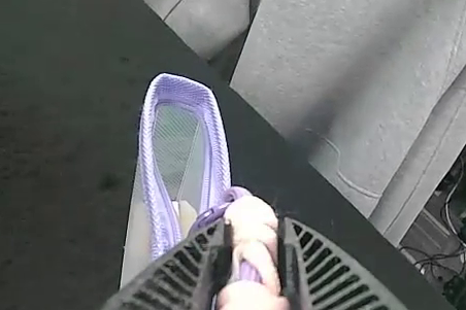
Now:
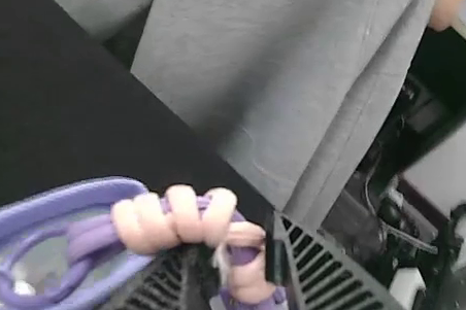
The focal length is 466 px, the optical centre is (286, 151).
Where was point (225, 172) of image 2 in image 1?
[314, 182]
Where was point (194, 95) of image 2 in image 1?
[285, 110]
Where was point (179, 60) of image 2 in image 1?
[273, 78]
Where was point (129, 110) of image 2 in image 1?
[230, 124]
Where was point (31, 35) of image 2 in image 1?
[150, 58]
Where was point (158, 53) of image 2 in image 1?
[254, 72]
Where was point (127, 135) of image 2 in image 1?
[229, 146]
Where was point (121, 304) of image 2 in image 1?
on the gripper
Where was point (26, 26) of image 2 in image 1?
[146, 50]
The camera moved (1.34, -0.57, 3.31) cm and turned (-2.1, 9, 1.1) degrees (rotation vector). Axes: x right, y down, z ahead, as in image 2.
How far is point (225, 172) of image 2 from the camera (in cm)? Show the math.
Same point in image 1: (314, 182)
Lens distortion: small
With the camera's turn undone = (314, 182) rotated by (2.1, -9, -1.1) degrees = (241, 165)
Shift in x = 241 - 225 = 16 px
Pixels from centre = 241 - 286 = -45 px
Depth = (focal length * move right - pixels from centre * move ahead) / shift = (466 * 1.34 - (-45) * 3.31) / 16 = (624.44 - (-148.95)) / 16 = 773.39 / 16 = 48.3 cm
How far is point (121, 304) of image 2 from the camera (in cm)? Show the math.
Same point in image 1: it moves with the camera, so can't triangulate
Depth by eye ≈ 9.3 cm
